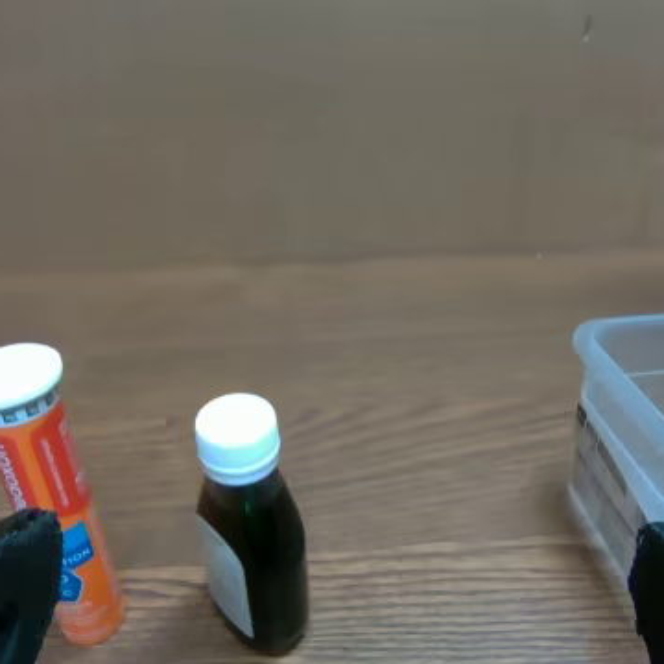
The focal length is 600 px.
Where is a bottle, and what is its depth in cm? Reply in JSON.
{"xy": [251, 535], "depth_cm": 22.1}
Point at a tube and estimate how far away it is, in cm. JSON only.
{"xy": [30, 482], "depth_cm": 20.4}
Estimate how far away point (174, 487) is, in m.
0.341
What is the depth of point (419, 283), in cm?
56.6
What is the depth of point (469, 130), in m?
0.571
